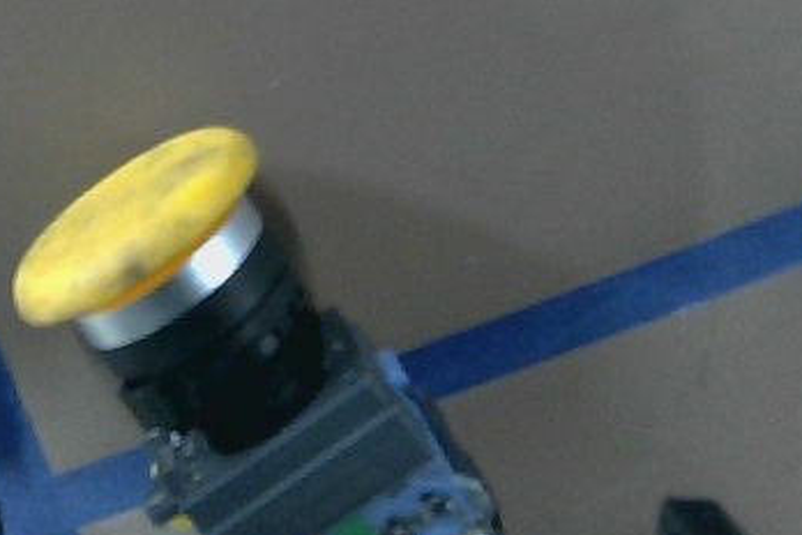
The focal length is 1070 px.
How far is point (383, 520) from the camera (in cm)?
14.7
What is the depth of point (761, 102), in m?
0.17
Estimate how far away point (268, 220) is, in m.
0.17
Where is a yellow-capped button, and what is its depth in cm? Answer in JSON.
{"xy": [125, 236], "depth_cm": 13.1}
